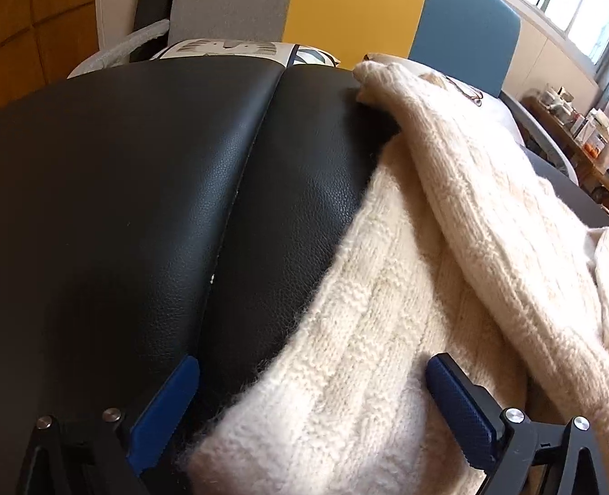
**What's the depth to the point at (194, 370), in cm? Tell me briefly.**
Relative to the camera, the point at (194, 370) sits at a depth of 9.4 cm.

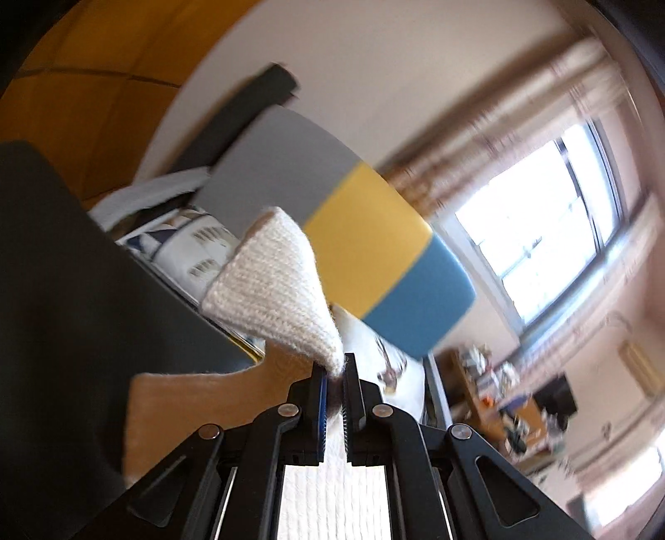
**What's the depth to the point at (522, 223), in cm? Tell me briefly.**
Relative to the camera, the point at (522, 223) sits at a depth of 113.8 cm.

